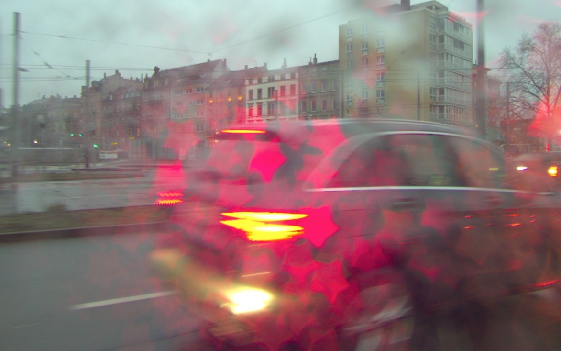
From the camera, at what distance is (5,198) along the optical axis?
17.0 metres

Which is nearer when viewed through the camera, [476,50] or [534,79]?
[476,50]

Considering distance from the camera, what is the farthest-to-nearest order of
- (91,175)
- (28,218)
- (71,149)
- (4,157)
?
(71,149) → (91,175) → (4,157) → (28,218)

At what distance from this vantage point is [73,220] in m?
7.66

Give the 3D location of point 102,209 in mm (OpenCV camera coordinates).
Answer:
(-3304, 604, 8500)

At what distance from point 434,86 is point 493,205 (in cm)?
7917

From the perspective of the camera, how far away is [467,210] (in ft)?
12.2

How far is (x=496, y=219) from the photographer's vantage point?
3780 millimetres

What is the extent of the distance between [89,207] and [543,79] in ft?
56.6

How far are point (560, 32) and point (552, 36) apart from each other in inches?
11.4

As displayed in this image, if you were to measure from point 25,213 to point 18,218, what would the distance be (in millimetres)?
1297

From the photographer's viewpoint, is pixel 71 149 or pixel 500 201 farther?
pixel 71 149

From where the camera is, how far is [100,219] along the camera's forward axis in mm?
7699

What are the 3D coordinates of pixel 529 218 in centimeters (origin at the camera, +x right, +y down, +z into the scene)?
(196, 31, 398)

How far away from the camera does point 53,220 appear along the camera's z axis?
7483 millimetres

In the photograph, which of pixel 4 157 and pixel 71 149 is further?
pixel 71 149

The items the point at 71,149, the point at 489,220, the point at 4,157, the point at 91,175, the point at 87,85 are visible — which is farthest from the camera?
the point at 71,149

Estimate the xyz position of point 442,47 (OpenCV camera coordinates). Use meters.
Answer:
(25.75, -19.78, 76.97)

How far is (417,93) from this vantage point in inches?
2960

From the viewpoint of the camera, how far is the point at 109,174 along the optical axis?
797 inches

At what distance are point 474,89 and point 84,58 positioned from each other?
83.6 feet

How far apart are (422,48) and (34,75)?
6066 centimetres

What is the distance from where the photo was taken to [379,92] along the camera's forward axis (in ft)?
261
